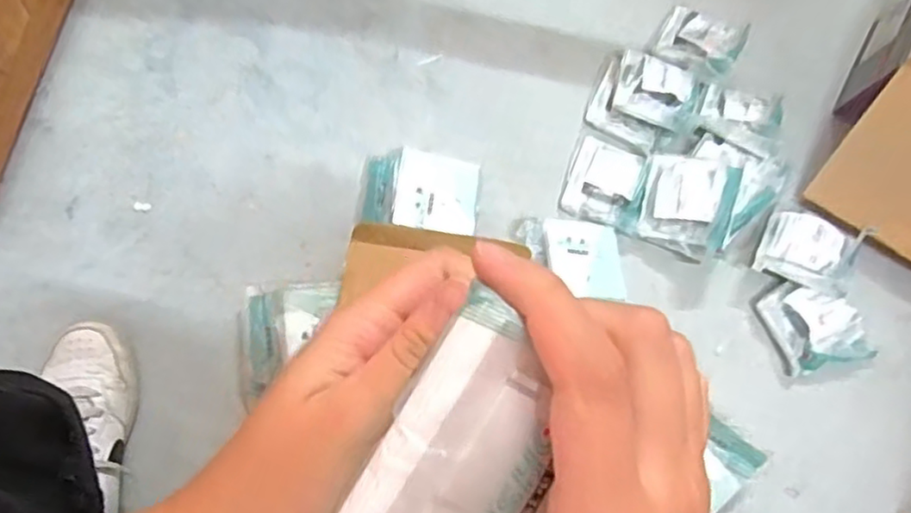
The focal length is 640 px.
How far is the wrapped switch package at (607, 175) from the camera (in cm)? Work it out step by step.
Edge pixels: (615, 144), (588, 221)
True size ≈ 9.0 cm
Size in the image = sqrt((615 - 588)^2 + (221 - 144)^2) = 82 px
Distance from the camera = focal length * true size / size in the image = 640 * 9.0 / 82 = 70.2 cm
